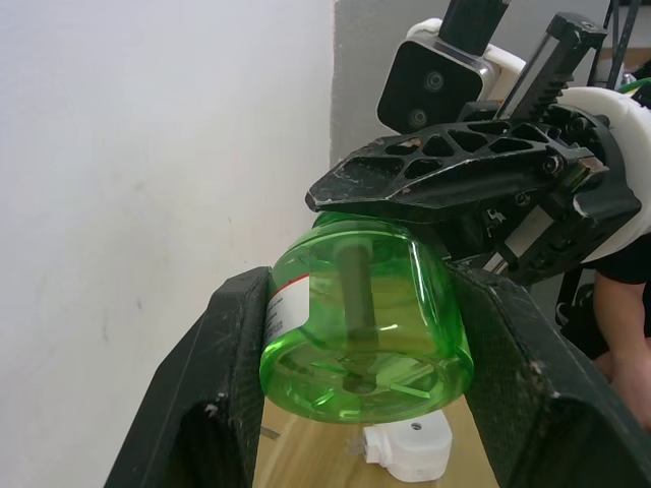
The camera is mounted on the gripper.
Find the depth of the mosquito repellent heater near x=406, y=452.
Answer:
Roughly 0.311 meters
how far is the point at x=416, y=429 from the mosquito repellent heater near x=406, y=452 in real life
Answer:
Roughly 0.023 meters
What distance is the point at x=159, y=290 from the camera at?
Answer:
Roughly 0.262 meters
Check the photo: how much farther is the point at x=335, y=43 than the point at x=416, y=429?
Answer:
Roughly 0.258 meters
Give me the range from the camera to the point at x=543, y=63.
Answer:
Roughly 0.117 meters
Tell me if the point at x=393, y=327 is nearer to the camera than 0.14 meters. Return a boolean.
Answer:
True
